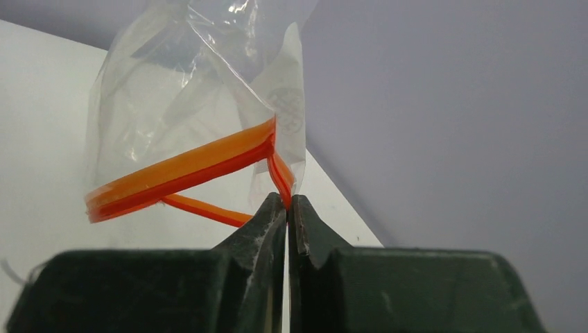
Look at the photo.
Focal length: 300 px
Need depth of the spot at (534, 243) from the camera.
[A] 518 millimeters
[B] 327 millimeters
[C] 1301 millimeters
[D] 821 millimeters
[A] 518 millimeters
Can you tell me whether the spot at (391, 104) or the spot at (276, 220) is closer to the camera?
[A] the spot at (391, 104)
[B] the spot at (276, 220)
[B] the spot at (276, 220)
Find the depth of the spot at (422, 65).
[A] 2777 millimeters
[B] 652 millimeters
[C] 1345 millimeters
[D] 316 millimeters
[B] 652 millimeters
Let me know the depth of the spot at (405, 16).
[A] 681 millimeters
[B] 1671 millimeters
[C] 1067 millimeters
[A] 681 millimeters
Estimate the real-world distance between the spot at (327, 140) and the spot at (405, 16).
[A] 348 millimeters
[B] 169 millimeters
[A] 348 millimeters
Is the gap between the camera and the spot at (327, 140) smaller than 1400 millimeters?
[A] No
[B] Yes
[B] Yes
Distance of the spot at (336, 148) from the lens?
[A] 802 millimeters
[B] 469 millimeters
[A] 802 millimeters
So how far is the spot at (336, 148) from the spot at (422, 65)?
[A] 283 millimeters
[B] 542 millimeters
[A] 283 millimeters
